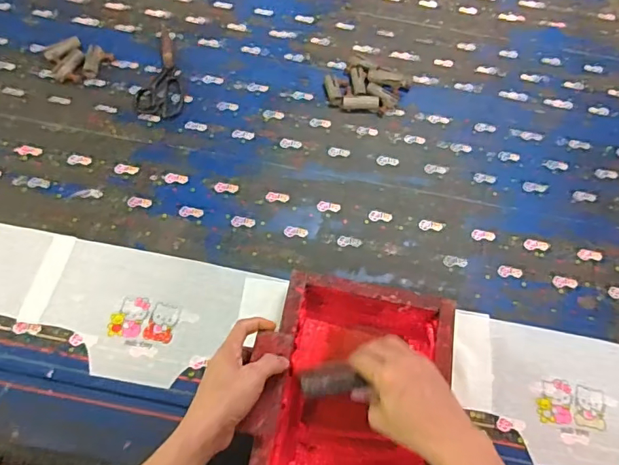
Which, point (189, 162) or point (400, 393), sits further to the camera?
point (189, 162)

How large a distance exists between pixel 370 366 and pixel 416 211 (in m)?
0.299

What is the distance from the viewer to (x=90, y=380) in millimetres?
578

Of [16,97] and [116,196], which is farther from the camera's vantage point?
[16,97]

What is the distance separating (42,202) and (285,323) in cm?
39.2

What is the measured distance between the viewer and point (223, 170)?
0.723m

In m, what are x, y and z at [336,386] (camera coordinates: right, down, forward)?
(0.027, 0.156, 0.490)

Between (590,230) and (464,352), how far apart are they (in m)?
0.277

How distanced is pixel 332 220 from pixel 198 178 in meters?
0.208

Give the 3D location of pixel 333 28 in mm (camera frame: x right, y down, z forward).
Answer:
(44, -374, 884)

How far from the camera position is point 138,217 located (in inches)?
26.81

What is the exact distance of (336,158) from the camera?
74.6 cm

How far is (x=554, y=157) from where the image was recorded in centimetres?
77.2

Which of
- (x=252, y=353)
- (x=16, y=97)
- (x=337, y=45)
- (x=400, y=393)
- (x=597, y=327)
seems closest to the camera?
(x=400, y=393)

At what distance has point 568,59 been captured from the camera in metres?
0.888

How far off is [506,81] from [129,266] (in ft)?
2.268

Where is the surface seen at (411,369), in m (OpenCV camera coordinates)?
(0.100, 0.133, 0.470)

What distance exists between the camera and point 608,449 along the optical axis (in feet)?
1.873

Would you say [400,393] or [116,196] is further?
[116,196]

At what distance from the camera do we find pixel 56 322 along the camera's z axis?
60.3 cm

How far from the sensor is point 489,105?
812mm

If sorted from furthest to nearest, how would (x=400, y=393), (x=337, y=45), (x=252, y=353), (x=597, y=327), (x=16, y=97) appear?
1. (x=337, y=45)
2. (x=16, y=97)
3. (x=597, y=327)
4. (x=252, y=353)
5. (x=400, y=393)

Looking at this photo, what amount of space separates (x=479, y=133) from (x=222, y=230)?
0.442 meters
